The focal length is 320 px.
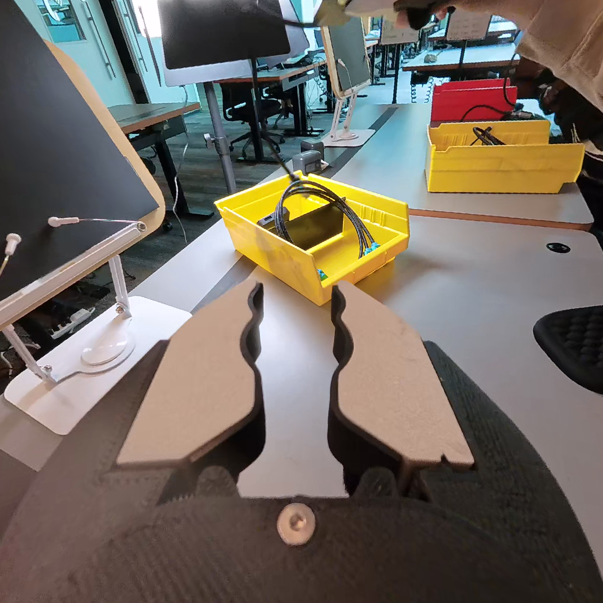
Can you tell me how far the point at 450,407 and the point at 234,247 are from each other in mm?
638

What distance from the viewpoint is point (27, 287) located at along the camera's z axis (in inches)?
12.35

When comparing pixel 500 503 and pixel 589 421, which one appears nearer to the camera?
pixel 500 503

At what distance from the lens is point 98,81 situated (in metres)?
4.280

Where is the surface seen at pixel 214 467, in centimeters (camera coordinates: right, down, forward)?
(-1.7, 3.2, 6.0)

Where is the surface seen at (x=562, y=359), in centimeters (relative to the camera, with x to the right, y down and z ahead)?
(30.6, 6.9, 37.5)

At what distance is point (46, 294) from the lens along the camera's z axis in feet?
1.050

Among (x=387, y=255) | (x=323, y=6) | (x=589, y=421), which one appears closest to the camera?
(x=589, y=421)

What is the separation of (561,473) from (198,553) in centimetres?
37.9

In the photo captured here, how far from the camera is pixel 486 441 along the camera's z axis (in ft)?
0.218

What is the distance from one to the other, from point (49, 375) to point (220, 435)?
18.76 inches

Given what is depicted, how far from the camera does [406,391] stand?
0.078m

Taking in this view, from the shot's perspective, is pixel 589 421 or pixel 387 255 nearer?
pixel 589 421

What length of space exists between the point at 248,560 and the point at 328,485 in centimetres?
29.7

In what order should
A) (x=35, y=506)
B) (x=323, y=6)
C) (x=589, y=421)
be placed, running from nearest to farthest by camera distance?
(x=35, y=506) < (x=589, y=421) < (x=323, y=6)

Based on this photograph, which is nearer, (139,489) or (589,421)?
(139,489)

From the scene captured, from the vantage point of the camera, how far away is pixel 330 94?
4812mm

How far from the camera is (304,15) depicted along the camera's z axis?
2.888 metres

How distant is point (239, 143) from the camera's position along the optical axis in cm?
405.2

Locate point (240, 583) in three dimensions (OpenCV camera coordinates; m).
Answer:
(-0.008, 0.039, 0.043)

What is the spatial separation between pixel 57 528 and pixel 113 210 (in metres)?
0.421

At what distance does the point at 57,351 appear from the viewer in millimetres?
468

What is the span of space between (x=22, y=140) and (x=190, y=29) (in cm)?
25.1
